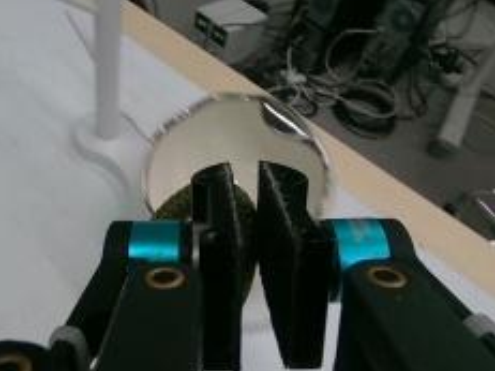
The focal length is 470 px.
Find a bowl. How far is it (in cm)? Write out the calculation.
Position in the image: (215, 116)
Opposite edges: (147, 150), (327, 157)
Size in pixels = sqrt((327 - 147)^2 + (157 - 150)^2) = 180 px
True size ≈ 11.9 cm
Distance from the camera = focal length * true size / size in pixels = 470 * 11.9 / 180 = 31.1 cm
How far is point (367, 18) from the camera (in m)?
1.69
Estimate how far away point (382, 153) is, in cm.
147.4
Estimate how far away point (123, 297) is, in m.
0.06
